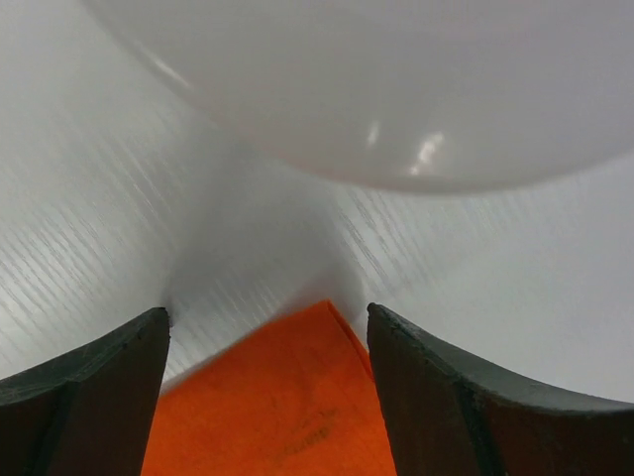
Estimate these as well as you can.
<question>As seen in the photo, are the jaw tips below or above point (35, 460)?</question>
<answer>Above.</answer>
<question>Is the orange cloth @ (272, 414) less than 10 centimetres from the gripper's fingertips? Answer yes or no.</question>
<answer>Yes.</answer>
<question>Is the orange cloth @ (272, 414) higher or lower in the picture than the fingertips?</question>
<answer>Lower.</answer>
